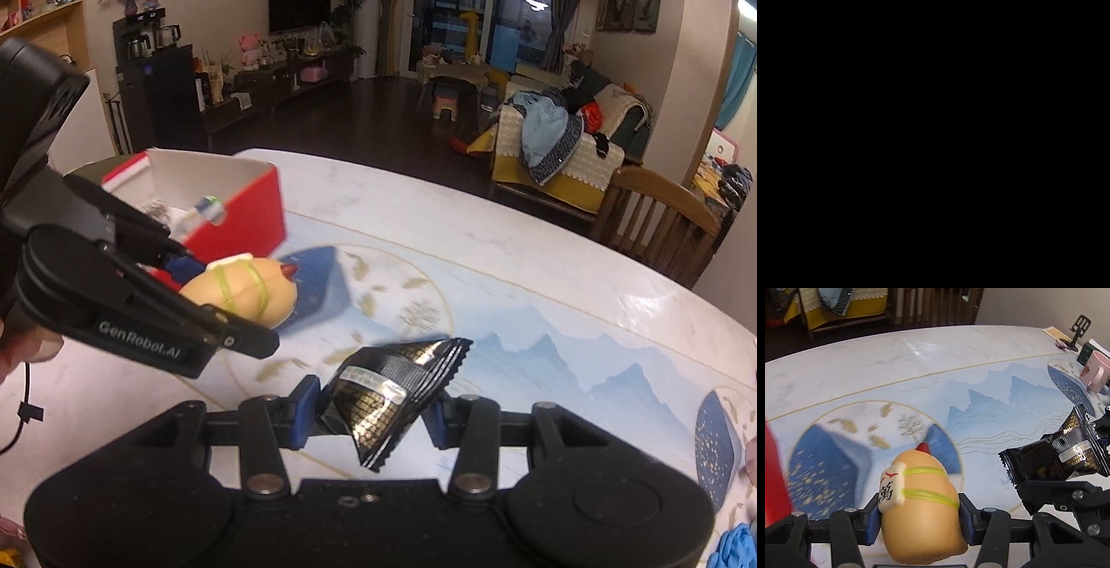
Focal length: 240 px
Query: What is the depth value of the desk at <865, 362>? Tell me briefly.
Result: The desk at <865, 362> appears at a camera distance of 462 mm.
Query: From where this photo was taken, how far away is the spot at <809, 302>? Tell me briefly.
Result: The spot at <809, 302> appears at a camera distance of 1405 mm.
Query: What depth would a depth sensor at the camera report for the toy at <922, 516>? Tell me briefly.
Result: The distance between the lens and the toy at <922, 516> is 111 mm.
Query: What depth would a depth sensor at the camera report for the spot at <1019, 410>? Tell me briefly.
Result: The camera sees the spot at <1019, 410> at a depth of 450 mm.
Query: Does the spot at <994, 347> sit beyond the 300 mm mark from the camera? (yes/no)
Result: Yes.
Query: Report the depth value at the spot at <894, 429>. Tell me briefly.
Result: The distance from the camera to the spot at <894, 429> is 364 mm.
Query: If I'm looking through this camera, how far away is the spot at <802, 335>? Tell me briefly.
Result: From where the picture was taken, the spot at <802, 335> is about 1788 mm away.
